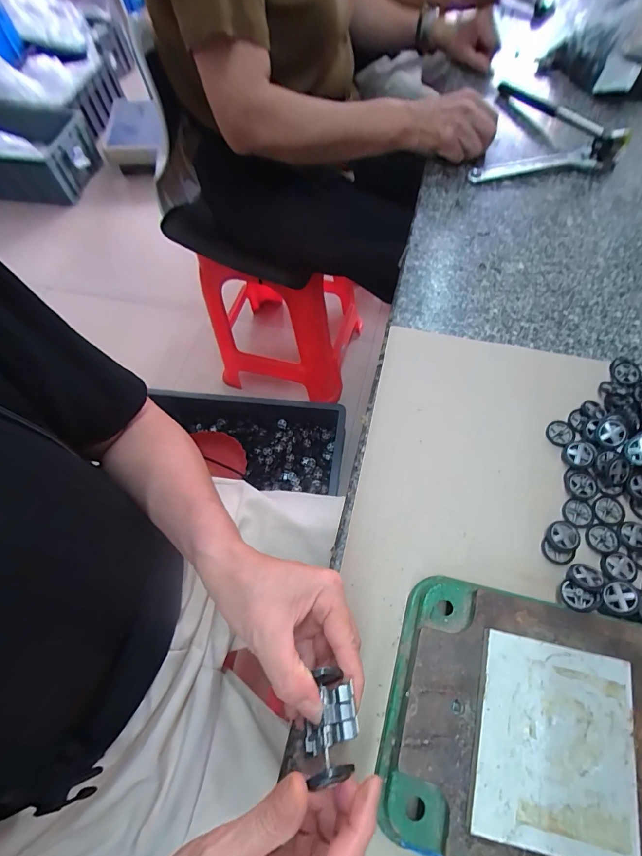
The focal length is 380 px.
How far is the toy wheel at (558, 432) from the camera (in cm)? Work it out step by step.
Opposite edges: (545, 433), (574, 433)
Actual size across the line of sight: about 2.9 cm
Size in pixels = 574 - 545 = 29 px
Depth = focal length * actual size / size in pixels = 380 * 2.9 / 29 = 38.0 cm
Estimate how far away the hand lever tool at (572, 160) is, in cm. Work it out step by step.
Opposite edges: (471, 168), (610, 168)
Actual size across the line of sight: about 21.8 cm
Size in pixels = 610 - 471 = 139 px
Depth = focal length * actual size / size in pixels = 380 * 21.8 / 139 = 59.6 cm
